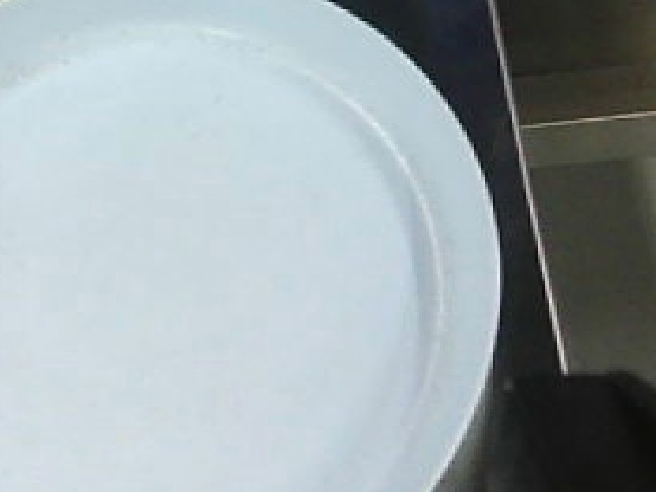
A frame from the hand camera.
Input: Does the point at <159, 69> fall at a range of less than 500 mm from the camera?
1) No 2) Yes
Output: 2
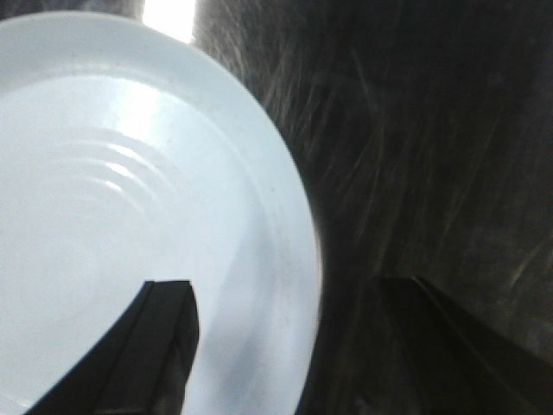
Input: Does the point at <426, 257> fall at a range of less than 90 mm from the camera?
1) Yes 2) No
Output: 2
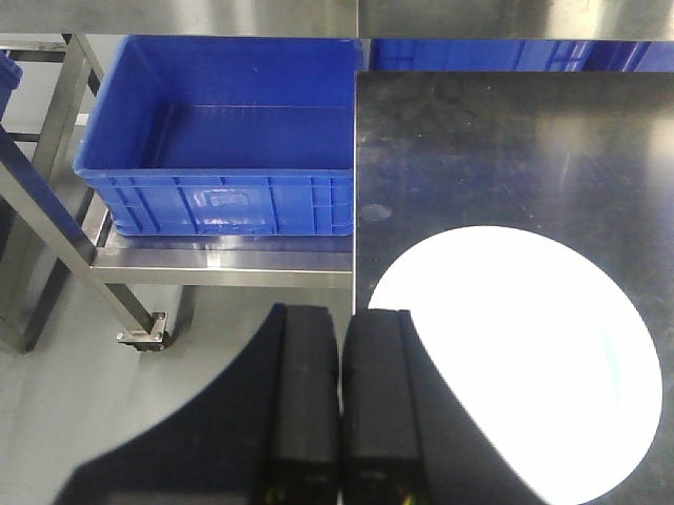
Input: Does the point at <235, 178> fall at a range of less than 1000 mm from the camera?
1) Yes 2) No
Output: 1
